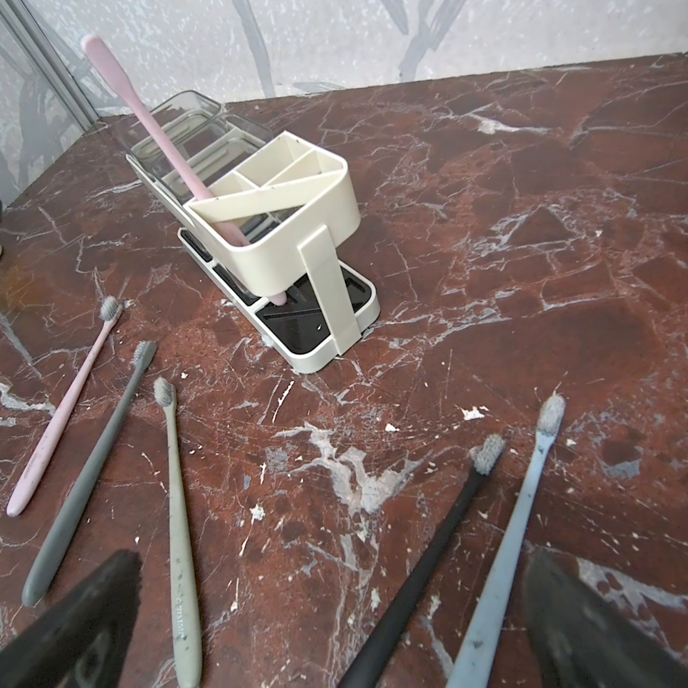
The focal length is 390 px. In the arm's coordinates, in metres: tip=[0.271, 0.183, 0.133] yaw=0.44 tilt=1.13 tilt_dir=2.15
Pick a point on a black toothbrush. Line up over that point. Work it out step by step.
Black toothbrush: pixel (422, 566)
Going straight down, the gripper lands at: (395, 613)
Gap right in the picture ~ 0.015 m
Gap up in the picture ~ 0.018 m
Picture right, in the arm's axes = (cos(yaw), sin(yaw)) = (cos(0.44), sin(0.44)) = (0.905, 0.426)
Picture up, in the arm's axes = (-sin(yaw), cos(yaw)) = (-0.426, 0.905)
Move = gap right * picture right + gap up * picture up = 0.015 * (0.905, 0.426) + 0.018 * (-0.426, 0.905) = (0.006, 0.023) m
New position = tip + move = (0.271, 0.183) + (0.006, 0.023) = (0.277, 0.206) m
Length of the move = sqrt(0.006**2 + 0.023**2) = 0.024 m
Lined up before moving (within 0.02 m)? 0.024 >= 0.02, so no
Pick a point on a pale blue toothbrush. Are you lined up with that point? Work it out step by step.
Pale blue toothbrush: pixel (512, 536)
Going straight down, the gripper lands at: (395, 613)
Gap right in the picture ~ 0.060 m
Gap up in the picture ~ 0.029 m
Picture right, in the arm's axes = (cos(yaw), sin(yaw)) = (cos(0.44), sin(0.44)) = (0.905, 0.426)
Picture up, in the arm's axes = (-sin(yaw), cos(yaw)) = (-0.426, 0.905)
Move = gap right * picture right + gap up * picture up = 0.060 * (0.905, 0.426) + 0.029 * (-0.426, 0.905) = (0.042, 0.052) m
New position = tip + move = (0.271, 0.183) + (0.042, 0.052) = (0.313, 0.235) m
Length of the move = sqrt(0.042**2 + 0.052**2) = 0.067 m
Lined up (within 0.02 m)? 0.067 >= 0.02, so no
